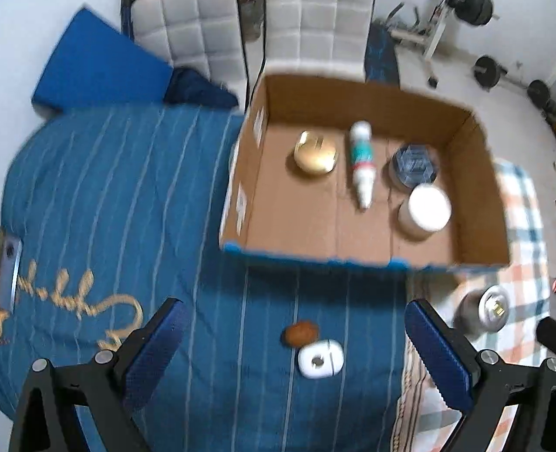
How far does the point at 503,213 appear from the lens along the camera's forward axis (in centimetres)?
25.3

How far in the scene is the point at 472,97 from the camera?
4.792 ft

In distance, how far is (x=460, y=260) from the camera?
0.34 meters

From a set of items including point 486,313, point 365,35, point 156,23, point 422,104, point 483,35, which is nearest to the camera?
point 486,313

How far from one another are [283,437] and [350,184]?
0.38 m

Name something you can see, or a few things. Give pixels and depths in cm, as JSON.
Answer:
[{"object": "striped blue blanket", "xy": [118, 195], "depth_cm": 38.9}, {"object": "dark faceted jar", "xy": [413, 166], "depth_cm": 36.1}, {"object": "gold round tin", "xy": [315, 156], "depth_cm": 37.2}, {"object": "white rounded case", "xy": [321, 357], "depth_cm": 30.0}, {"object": "cardboard box", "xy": [363, 187], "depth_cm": 36.5}, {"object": "white tube", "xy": [360, 163], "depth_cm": 37.1}]

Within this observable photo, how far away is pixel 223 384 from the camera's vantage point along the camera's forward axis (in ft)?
1.00

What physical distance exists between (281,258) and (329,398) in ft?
0.70

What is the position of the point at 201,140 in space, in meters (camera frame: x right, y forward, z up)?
(-0.131, 0.425, 0.144)

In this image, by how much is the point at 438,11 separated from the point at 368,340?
206.4 cm

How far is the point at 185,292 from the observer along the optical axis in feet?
1.13

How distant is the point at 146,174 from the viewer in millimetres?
401

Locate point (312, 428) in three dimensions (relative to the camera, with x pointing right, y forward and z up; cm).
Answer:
(4.1, 28.0, -27.0)

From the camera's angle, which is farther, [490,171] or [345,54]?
[345,54]

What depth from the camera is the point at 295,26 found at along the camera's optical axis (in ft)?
2.61

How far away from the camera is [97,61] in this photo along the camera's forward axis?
1.645 feet

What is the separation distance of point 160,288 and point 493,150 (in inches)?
76.31

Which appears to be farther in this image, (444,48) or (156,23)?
(444,48)
